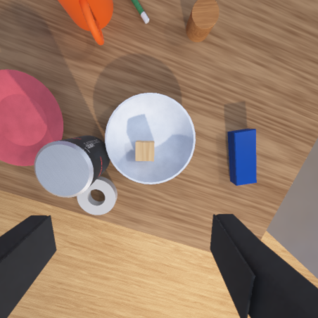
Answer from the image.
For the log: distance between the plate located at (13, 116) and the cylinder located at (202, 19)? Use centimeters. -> Approximately 32.7 cm.
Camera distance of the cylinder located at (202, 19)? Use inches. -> Approximately 10.5 in.
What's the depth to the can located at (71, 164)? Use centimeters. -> Approximately 22.9 cm.
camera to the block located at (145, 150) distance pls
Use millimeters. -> Approximately 305 mm.
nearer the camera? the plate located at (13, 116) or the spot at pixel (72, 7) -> The spot at pixel (72, 7).
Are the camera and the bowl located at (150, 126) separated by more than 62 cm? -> Nope.
